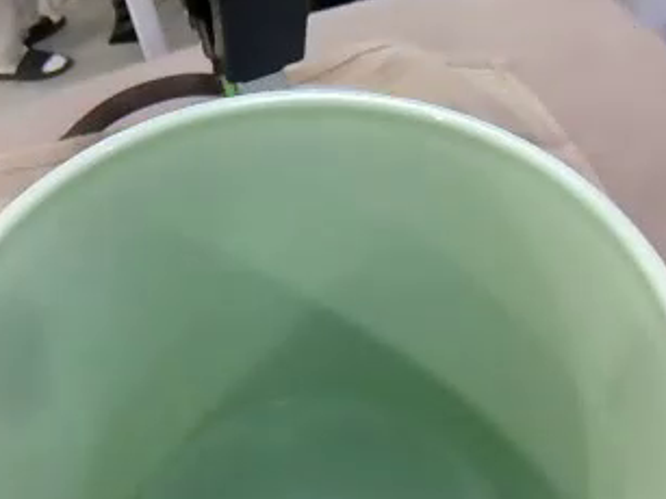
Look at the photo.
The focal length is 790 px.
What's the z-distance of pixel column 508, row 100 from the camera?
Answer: 42.1 cm
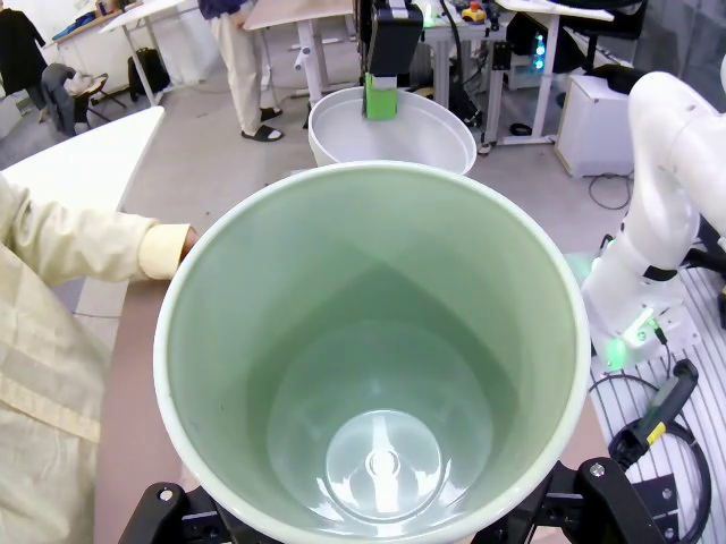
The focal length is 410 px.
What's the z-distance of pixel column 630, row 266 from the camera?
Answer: 50.0 cm
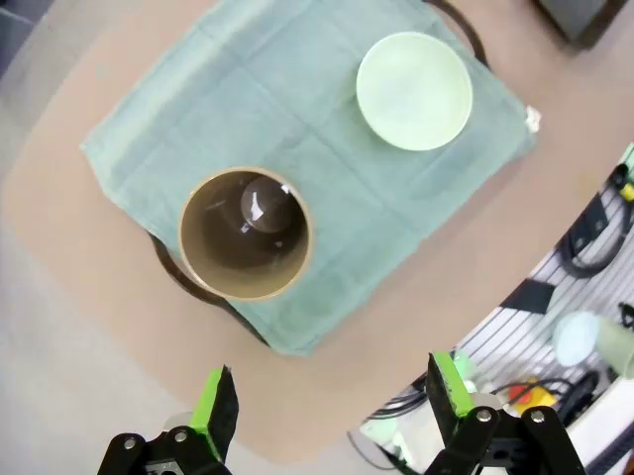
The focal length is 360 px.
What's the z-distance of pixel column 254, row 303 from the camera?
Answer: 39.4 cm
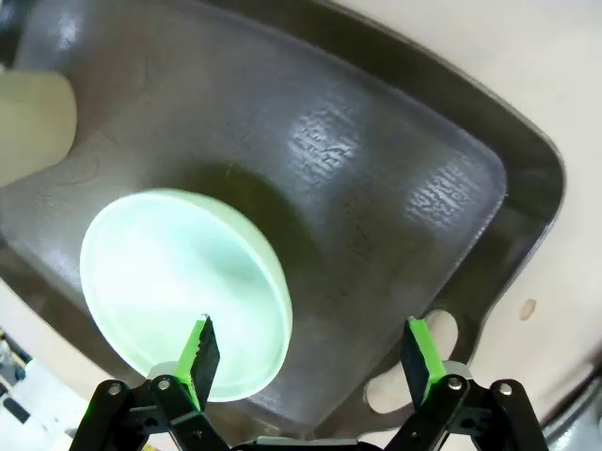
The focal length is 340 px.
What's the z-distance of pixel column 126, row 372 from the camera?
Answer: 23.6 cm
